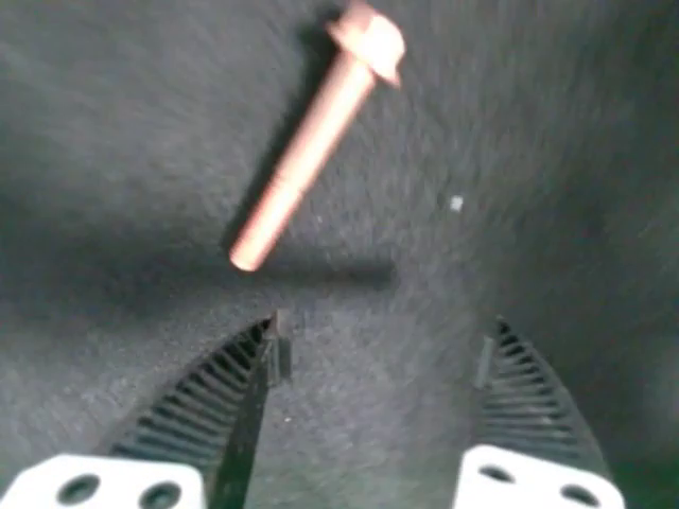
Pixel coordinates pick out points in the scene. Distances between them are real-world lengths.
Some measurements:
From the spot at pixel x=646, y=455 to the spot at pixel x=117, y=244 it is 8 inches.
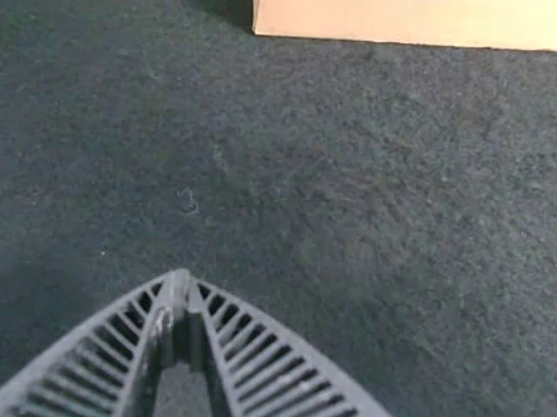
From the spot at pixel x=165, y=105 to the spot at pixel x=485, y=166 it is 5 inches.
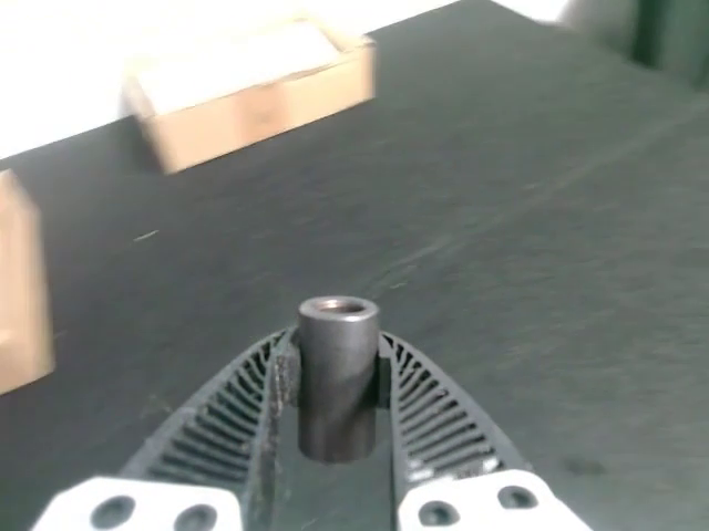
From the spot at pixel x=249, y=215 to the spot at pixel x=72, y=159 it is 7 inches.
